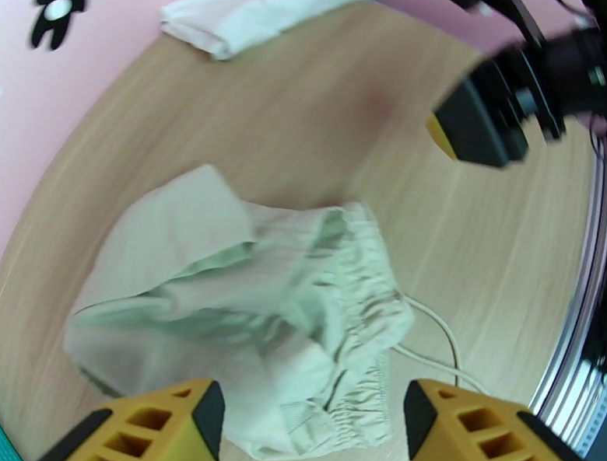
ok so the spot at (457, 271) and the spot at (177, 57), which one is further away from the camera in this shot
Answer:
The spot at (177, 57).
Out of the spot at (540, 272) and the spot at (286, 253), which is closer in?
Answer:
The spot at (286, 253).
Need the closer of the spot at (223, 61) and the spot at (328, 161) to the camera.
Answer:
The spot at (328, 161).
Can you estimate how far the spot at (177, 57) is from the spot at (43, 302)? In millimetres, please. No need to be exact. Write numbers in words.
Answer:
Three hundred eighty-seven millimetres.
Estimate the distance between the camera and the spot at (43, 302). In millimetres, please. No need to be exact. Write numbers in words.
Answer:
Three hundred three millimetres.
